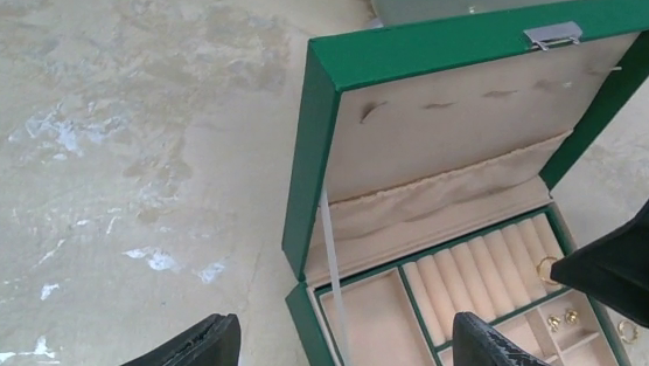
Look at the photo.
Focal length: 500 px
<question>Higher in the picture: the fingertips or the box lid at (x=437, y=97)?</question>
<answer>In the picture, the box lid at (x=437, y=97) appears higher than the fingertips.</answer>
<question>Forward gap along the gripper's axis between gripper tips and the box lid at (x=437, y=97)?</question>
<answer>The box lid at (x=437, y=97) is 14.5 cm ahead.</answer>
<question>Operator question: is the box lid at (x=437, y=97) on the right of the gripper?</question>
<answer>Yes</answer>
